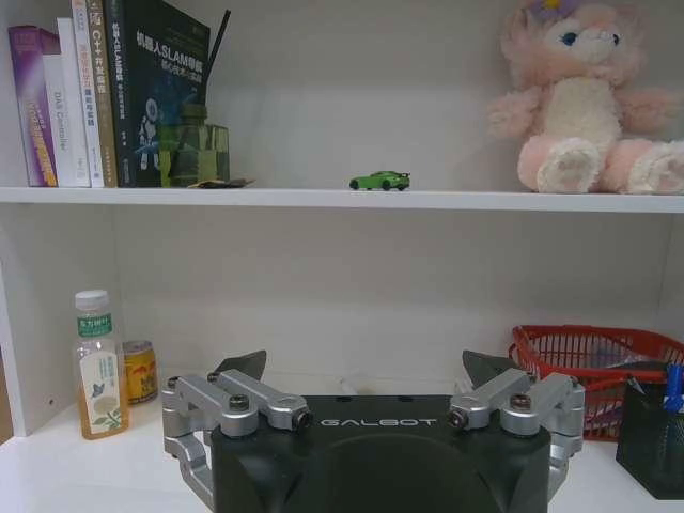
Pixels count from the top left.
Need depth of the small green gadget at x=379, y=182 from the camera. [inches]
Its depth is about 20.8 inches.
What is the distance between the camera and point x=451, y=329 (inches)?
Looks like 29.4 inches.
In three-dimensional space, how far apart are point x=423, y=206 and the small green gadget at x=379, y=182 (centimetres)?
roughly 7.8 centimetres
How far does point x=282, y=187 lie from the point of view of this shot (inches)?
Somewhere near 28.5 inches.
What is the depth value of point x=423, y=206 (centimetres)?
Its depth is about 47.6 centimetres.
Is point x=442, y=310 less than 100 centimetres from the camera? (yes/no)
yes
